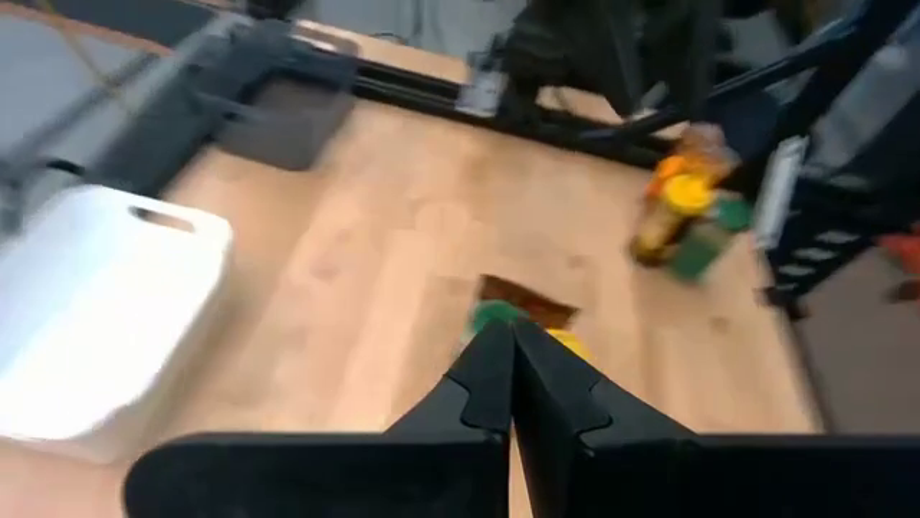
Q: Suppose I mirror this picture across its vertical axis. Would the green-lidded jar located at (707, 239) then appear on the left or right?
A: left
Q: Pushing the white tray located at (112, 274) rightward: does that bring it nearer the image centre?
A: yes
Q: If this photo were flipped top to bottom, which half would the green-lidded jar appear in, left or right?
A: right
